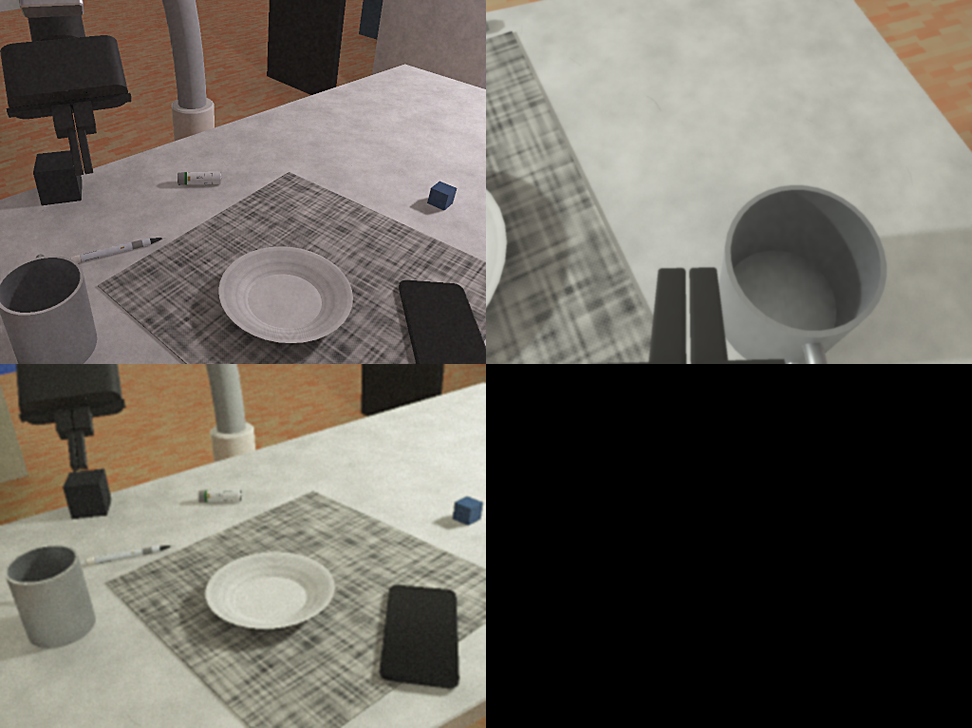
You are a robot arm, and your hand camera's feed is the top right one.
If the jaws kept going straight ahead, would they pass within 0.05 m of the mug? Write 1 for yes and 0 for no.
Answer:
0
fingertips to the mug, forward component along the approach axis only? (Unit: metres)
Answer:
0.165 m
